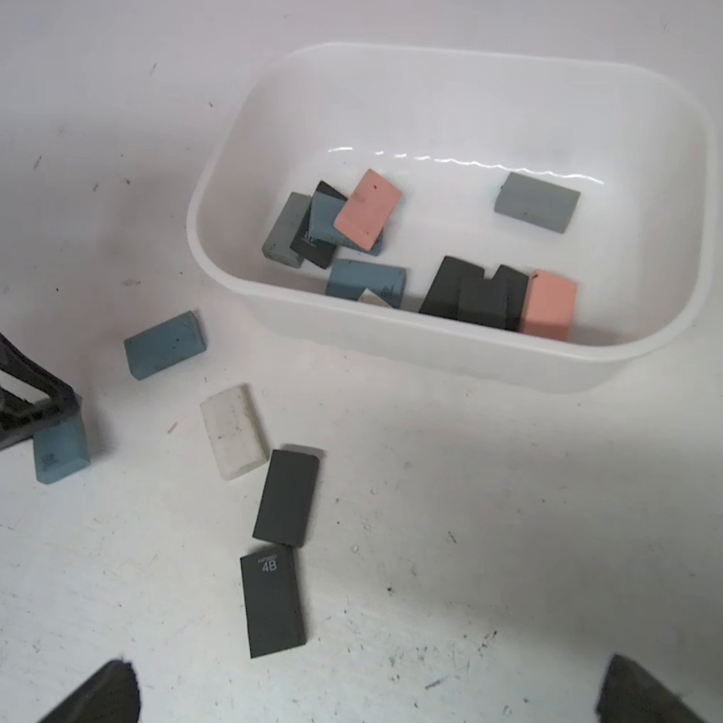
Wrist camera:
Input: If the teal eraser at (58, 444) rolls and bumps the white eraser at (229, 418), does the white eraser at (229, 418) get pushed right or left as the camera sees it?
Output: Right.
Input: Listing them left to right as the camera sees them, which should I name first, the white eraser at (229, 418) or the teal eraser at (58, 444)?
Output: The teal eraser.
